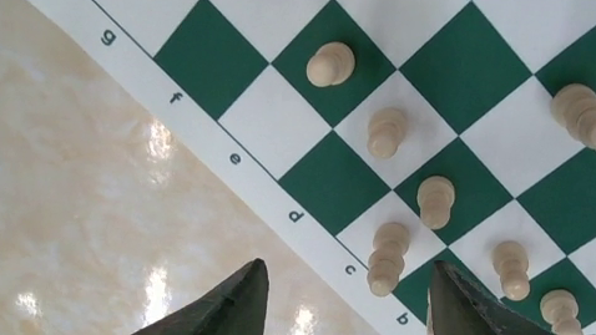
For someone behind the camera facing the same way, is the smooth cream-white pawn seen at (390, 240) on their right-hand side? Yes
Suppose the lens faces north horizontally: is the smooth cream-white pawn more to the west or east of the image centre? East
